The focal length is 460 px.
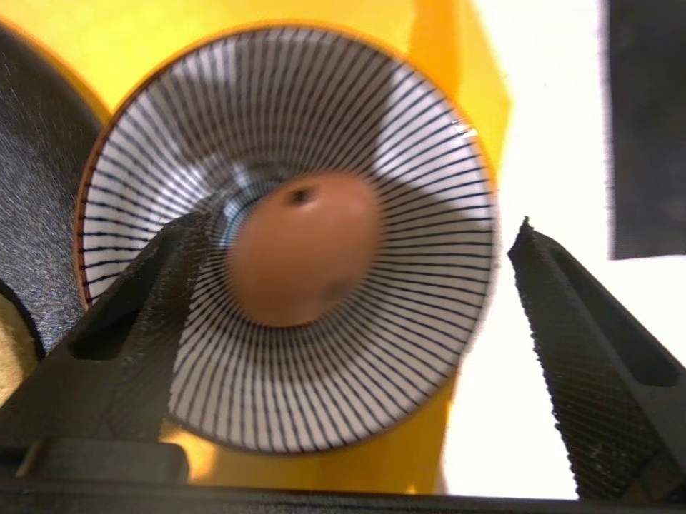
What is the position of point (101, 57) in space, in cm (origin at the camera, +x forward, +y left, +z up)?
(14.0, 7.6, 6.3)

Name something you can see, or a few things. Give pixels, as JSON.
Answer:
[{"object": "striped bowl", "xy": [357, 115]}, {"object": "egg", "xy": [301, 249]}]

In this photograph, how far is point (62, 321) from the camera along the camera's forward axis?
136mm

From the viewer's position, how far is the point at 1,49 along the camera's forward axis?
0.122 m

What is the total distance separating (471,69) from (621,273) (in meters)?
0.112

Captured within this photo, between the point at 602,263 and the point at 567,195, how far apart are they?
3.5 centimetres

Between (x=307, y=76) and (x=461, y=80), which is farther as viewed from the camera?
(x=461, y=80)

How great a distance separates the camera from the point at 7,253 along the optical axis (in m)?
0.131

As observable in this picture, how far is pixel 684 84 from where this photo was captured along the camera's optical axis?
0.716 ft

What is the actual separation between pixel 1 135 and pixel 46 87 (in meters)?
0.019

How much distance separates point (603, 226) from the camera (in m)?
0.206

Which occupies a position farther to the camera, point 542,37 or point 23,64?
point 542,37

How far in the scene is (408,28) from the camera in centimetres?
18.6

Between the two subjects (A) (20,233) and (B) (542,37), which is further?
(B) (542,37)

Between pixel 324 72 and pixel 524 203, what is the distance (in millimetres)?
110

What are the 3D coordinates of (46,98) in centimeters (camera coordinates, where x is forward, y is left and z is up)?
(12.7, 8.5, 4.5)

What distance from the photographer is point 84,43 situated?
13.8 cm

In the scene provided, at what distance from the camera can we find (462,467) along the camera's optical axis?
0.659 feet
